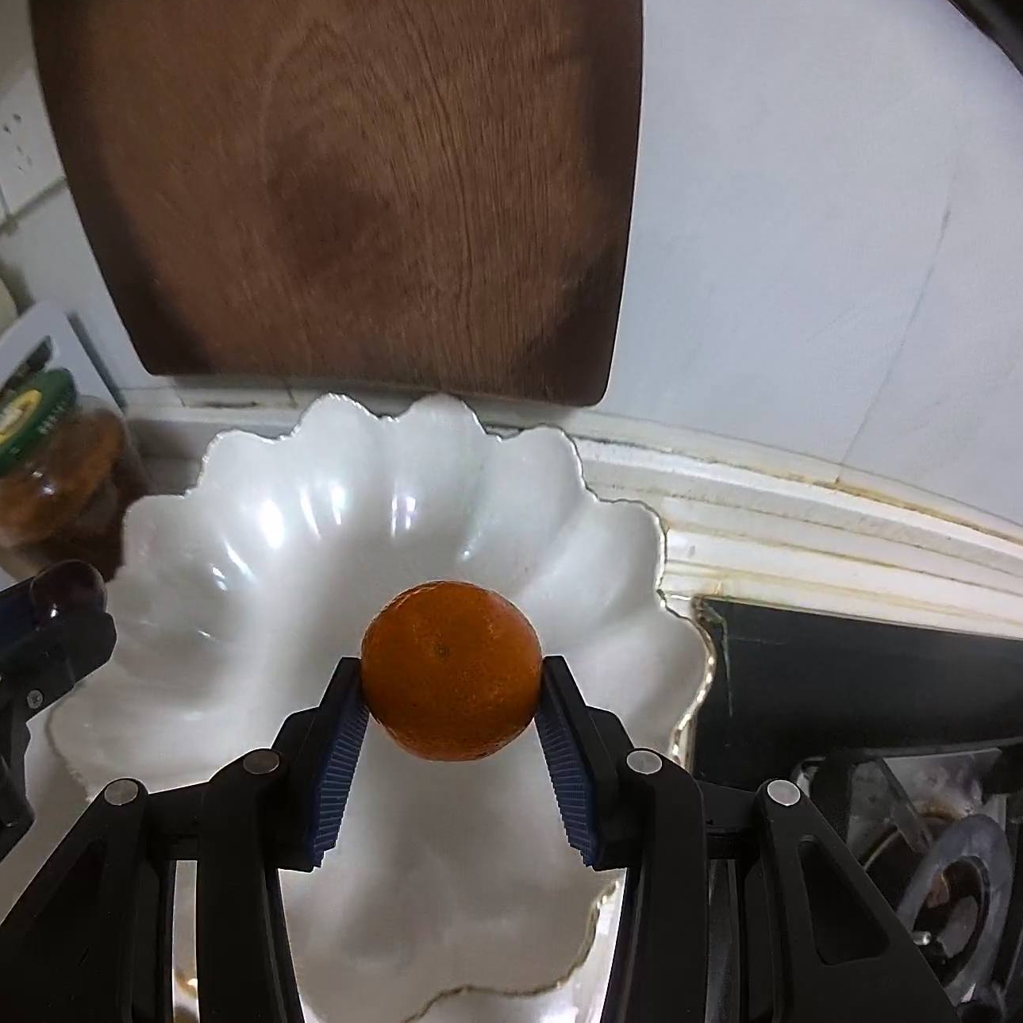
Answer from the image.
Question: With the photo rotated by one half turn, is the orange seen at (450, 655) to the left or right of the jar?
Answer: left

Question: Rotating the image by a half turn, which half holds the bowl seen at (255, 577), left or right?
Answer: right

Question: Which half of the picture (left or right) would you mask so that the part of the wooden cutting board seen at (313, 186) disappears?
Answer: left

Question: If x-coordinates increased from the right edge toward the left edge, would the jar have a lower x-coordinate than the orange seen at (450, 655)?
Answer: no

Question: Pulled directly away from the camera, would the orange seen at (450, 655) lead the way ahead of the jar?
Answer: no

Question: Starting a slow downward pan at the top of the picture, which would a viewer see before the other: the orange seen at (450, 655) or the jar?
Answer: the jar

